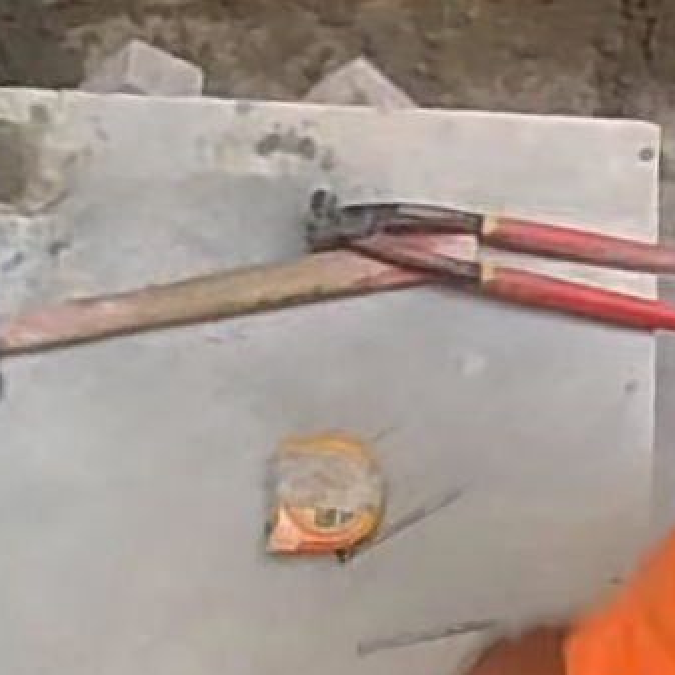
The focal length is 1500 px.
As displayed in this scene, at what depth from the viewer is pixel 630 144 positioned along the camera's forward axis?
871mm

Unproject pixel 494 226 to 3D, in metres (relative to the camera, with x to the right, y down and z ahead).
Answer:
(0.088, -0.061, 0.848)

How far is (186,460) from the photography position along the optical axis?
84.5 cm

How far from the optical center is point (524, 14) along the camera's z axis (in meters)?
1.502

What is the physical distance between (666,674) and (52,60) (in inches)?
43.04

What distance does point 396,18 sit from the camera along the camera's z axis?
59.35 inches

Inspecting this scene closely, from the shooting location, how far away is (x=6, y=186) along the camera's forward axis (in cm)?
88.9

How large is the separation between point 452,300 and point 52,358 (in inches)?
8.89

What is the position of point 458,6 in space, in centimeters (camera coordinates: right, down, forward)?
(11.9, -32.1, 150.3)

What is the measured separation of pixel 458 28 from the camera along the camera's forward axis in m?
1.507

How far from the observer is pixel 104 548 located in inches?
32.71

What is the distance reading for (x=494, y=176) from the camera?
0.874 m

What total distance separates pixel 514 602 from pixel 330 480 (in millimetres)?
123

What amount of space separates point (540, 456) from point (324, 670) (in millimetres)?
168

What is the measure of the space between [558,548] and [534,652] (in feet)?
0.711

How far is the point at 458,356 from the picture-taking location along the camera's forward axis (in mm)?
849

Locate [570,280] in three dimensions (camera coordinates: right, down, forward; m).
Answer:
(0.131, -0.032, 0.849)

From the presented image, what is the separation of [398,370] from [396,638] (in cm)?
15.0
